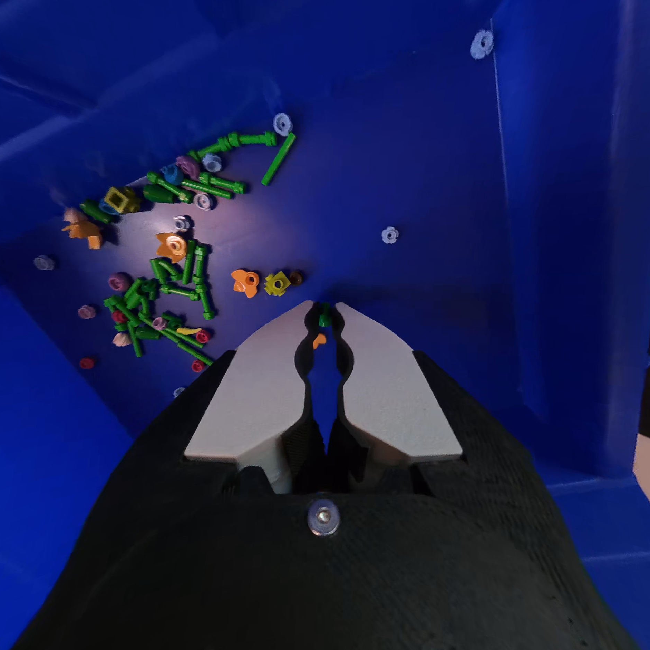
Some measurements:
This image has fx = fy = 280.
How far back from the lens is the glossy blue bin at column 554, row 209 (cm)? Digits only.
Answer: 10.4
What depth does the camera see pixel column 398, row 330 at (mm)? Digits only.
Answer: 159
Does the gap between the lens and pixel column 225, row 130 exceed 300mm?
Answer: Nope
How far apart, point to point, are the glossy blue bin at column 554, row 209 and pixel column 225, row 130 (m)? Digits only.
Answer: 0.137
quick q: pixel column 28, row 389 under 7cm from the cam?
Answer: Nope
